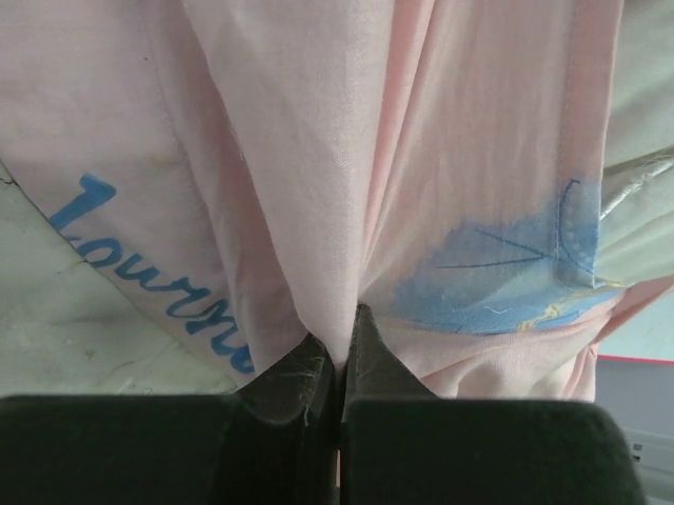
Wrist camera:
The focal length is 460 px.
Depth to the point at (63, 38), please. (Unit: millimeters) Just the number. 113
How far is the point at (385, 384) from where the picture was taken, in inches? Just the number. 3.2
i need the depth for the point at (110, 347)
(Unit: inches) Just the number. 6.7
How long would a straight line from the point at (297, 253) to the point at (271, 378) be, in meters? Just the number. 0.030
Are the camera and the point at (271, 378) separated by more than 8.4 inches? nope
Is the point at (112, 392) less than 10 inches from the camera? yep
